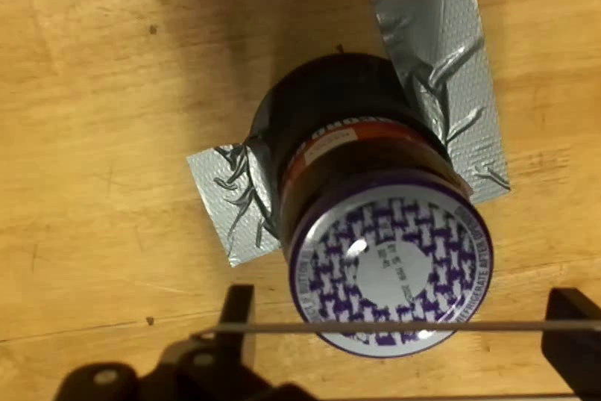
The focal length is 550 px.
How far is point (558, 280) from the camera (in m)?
0.328
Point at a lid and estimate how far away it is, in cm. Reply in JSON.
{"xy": [390, 253], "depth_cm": 16.0}
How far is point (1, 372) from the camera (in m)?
0.347
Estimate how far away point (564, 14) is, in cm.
26.5
